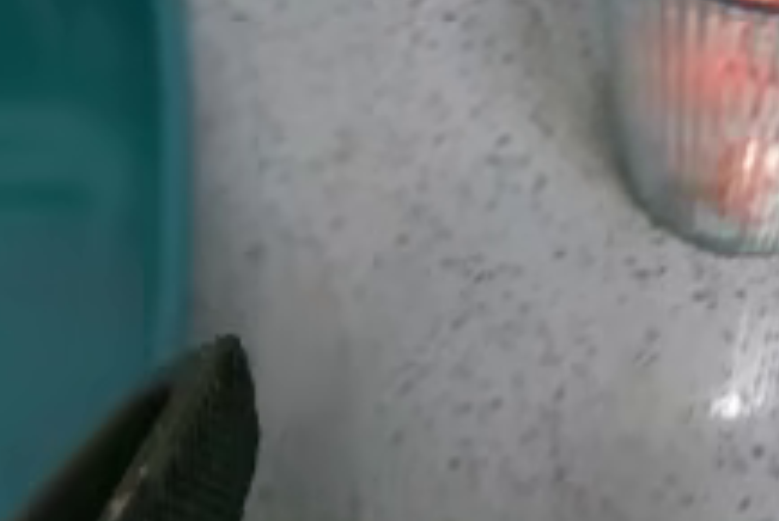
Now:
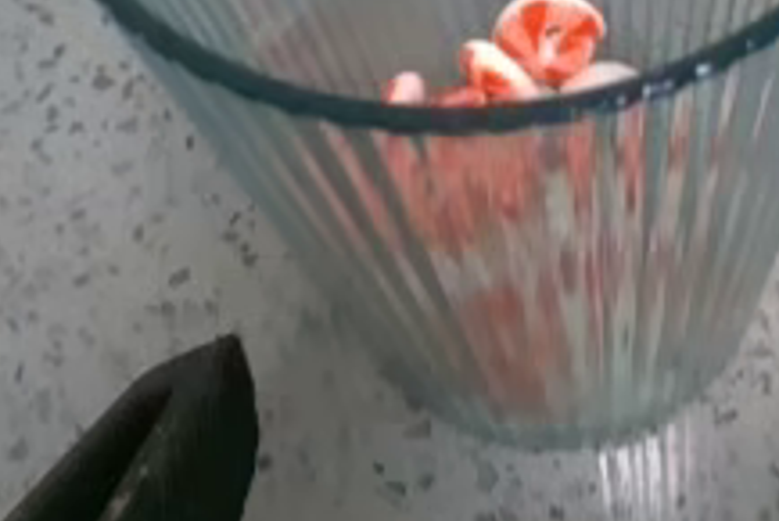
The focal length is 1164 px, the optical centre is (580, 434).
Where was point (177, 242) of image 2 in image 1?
[500, 121]
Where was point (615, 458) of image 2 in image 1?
out of view
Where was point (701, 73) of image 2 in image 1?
out of view
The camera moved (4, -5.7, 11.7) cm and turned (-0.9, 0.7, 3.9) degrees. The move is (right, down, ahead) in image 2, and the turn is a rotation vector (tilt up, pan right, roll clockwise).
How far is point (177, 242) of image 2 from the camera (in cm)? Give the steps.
Match in image 1: (500, 121)
Lens distortion: small
With the camera's turn undone = (500, 121) rotated by (0.9, -0.7, -3.9) degrees = (463, 108)
Shift in x = 463 - 177 = 286 px
Pixels from centre = 463 - 580 = -117 px
Depth = (focal length × move right - pixels from centre × move ahead) / shift = (1164 × 4 - (-117) × 11.7) / 286 = (4656 - (-1368.9)) / 286 = 6024.9 / 286 = 21.1 cm
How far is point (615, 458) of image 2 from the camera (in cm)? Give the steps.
Match in image 1: out of view, so can't triangulate
Depth ≈ 18.9 cm
